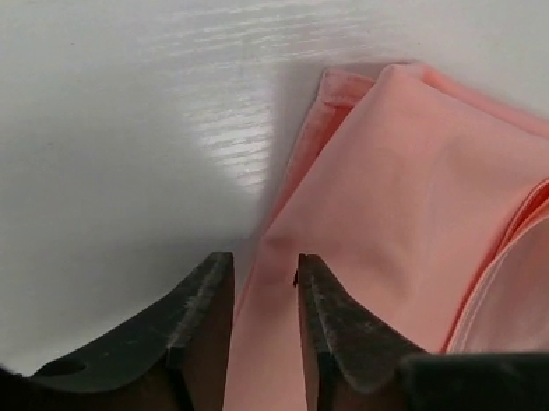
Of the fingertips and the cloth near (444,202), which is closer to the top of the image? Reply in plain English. The cloth near (444,202) is closer to the top edge than the fingertips.
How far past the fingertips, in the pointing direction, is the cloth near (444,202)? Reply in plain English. 31 millimeters or so.
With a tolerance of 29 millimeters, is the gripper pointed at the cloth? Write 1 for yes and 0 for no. 0
